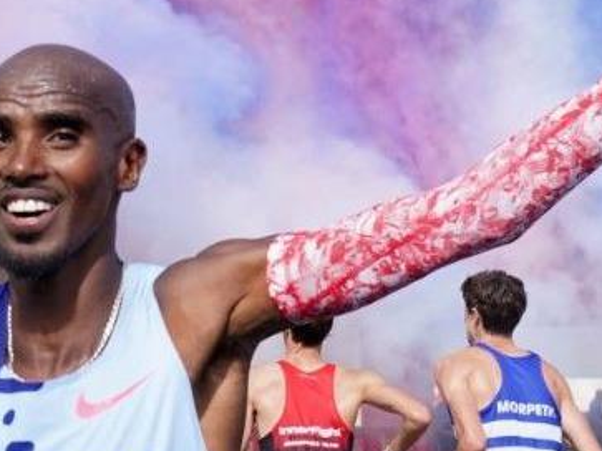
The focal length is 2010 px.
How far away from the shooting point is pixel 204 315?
3.27 meters

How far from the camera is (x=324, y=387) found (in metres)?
9.50

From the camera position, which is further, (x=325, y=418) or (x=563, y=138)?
(x=325, y=418)

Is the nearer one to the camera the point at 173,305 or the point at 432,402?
the point at 173,305

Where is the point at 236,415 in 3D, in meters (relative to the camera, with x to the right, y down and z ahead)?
(-0.11, 0.31, 3.33)

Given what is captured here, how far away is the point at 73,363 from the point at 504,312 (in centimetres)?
586

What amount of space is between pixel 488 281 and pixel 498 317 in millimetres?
181

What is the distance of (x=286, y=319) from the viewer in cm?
324

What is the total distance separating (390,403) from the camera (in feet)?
32.8

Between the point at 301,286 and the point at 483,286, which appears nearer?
the point at 301,286

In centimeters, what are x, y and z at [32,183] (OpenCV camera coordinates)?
(-43, -7, 319)

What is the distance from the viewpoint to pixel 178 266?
11.0ft

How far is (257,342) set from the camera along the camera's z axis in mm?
3330

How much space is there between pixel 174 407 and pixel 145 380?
6 cm

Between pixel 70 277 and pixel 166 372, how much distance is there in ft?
0.77

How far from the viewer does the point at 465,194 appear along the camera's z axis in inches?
120

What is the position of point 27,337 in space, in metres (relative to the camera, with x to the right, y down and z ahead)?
(-0.45, 0.19, 3.33)

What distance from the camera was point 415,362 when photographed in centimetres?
3110

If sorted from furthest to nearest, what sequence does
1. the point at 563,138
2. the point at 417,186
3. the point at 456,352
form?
the point at 417,186 → the point at 456,352 → the point at 563,138

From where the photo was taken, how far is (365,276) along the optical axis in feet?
10.2

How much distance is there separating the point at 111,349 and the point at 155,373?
91 millimetres

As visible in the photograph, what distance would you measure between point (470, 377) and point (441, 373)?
139 millimetres

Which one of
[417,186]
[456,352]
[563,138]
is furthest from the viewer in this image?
[417,186]
